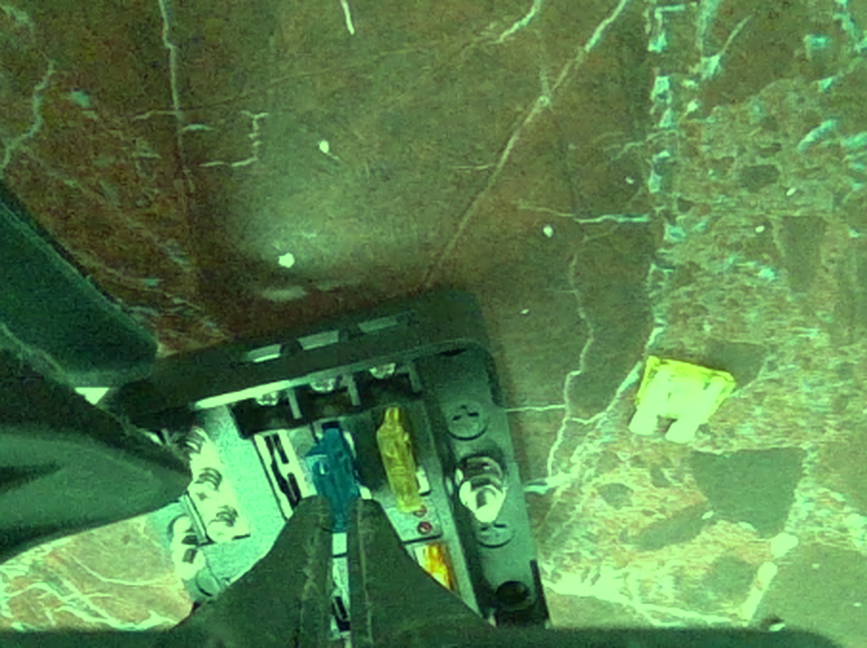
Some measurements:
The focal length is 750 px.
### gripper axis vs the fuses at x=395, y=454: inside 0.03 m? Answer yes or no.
yes

